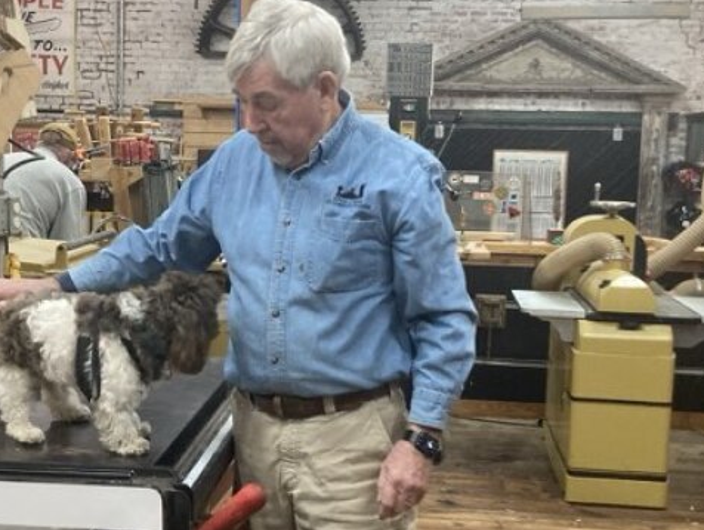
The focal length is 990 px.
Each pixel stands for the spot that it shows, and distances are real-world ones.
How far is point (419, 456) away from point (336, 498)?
21 cm

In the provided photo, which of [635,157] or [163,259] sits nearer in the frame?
[163,259]

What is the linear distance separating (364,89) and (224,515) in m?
8.25

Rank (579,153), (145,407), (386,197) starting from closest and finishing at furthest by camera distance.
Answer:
(386,197) → (145,407) → (579,153)

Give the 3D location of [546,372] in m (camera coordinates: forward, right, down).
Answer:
(5.73, 1.11, 0.62)

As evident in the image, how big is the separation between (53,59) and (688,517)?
25.2ft

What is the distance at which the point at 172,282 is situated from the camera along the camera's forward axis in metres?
1.91

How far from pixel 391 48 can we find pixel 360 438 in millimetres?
4976

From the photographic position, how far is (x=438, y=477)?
4.72 meters

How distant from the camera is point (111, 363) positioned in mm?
1828

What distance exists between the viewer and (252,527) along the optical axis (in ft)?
6.64

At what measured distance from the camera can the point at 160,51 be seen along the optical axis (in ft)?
32.5

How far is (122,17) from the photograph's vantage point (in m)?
9.89

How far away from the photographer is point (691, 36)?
9.67 meters

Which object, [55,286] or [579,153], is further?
[579,153]

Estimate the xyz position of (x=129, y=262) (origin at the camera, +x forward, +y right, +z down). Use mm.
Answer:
(2115, -480, -5)

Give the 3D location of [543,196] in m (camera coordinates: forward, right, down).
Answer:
(9.06, 1.73, -0.62)

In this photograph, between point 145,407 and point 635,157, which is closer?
point 145,407

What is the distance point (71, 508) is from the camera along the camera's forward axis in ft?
5.36

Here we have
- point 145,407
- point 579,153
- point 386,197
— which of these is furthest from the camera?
point 579,153

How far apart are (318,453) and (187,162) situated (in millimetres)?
5792

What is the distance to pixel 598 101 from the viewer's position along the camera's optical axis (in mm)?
9581

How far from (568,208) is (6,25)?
23.1ft
